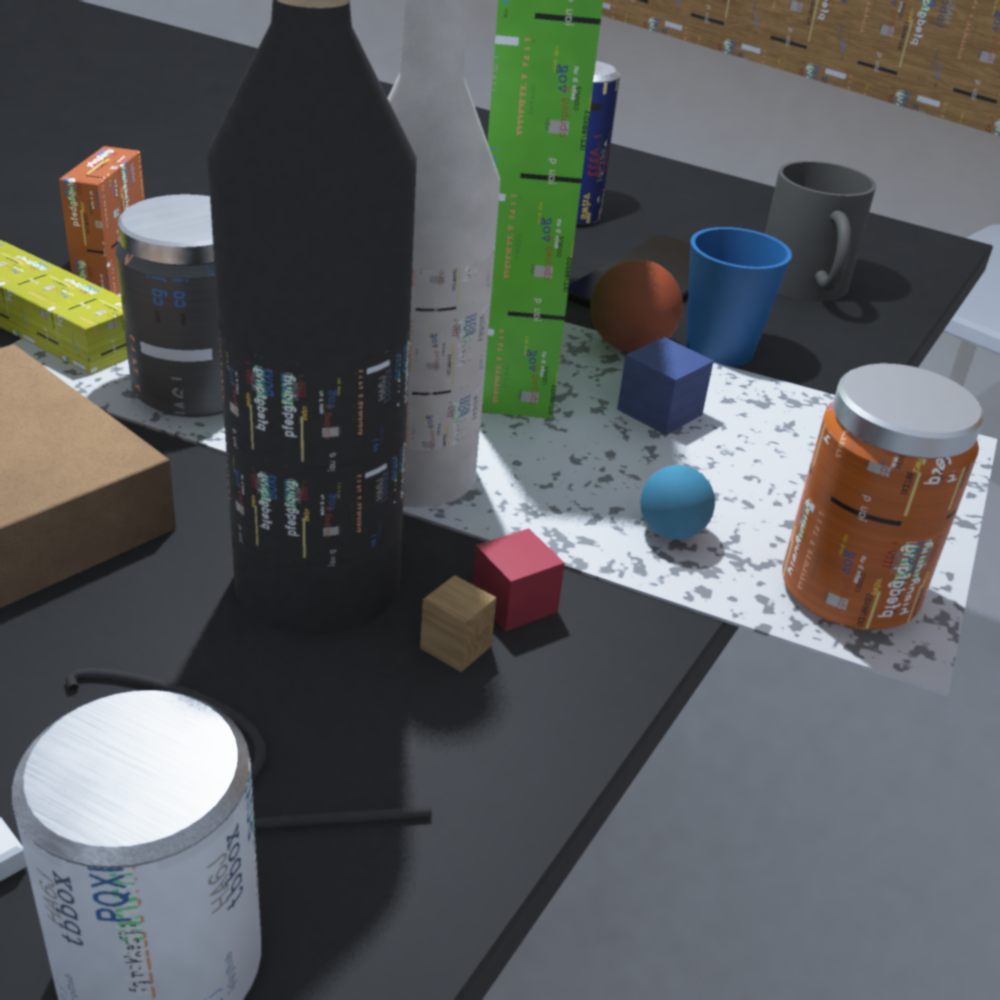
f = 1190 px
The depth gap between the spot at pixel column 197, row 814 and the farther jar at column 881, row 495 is 8.4 inches.
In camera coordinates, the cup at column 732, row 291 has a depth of 32.7 inches.
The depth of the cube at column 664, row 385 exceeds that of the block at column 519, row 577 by 6.6 inches.
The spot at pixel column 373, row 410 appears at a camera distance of 21.3 inches.
